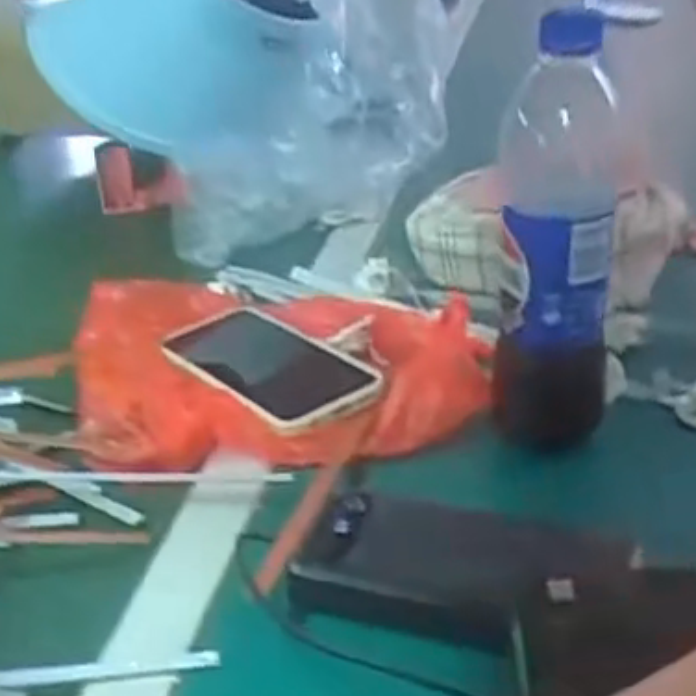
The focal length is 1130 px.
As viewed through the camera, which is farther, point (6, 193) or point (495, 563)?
point (6, 193)

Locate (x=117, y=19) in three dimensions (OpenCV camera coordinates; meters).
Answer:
(-0.180, -0.256, 0.888)

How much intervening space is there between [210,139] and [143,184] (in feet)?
0.348

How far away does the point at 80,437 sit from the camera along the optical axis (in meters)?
0.647

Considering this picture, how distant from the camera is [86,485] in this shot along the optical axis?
611 mm

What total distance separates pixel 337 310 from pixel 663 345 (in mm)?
211

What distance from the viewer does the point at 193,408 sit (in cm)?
65.1

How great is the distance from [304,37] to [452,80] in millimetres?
945

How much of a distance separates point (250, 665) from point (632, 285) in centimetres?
41.7

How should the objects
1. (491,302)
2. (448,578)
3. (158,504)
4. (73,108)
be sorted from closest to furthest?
1. (448,578)
2. (158,504)
3. (491,302)
4. (73,108)

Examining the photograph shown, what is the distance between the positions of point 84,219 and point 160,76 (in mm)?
295

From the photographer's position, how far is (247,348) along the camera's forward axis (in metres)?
1.017

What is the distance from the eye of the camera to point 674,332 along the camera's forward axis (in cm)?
74.1

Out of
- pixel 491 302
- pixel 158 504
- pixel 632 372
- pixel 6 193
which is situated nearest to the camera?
pixel 158 504

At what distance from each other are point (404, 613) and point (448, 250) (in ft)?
1.149

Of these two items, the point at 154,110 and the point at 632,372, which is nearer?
the point at 632,372

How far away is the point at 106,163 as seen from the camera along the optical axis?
0.973 meters

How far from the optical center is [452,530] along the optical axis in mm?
541

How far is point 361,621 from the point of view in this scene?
0.511 m

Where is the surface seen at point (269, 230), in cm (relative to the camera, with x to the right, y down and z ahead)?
(-6.3, -9.4, 90.7)

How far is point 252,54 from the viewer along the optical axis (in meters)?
0.891

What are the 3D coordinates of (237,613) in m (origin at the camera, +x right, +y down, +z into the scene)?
(-0.051, 0.123, 0.517)
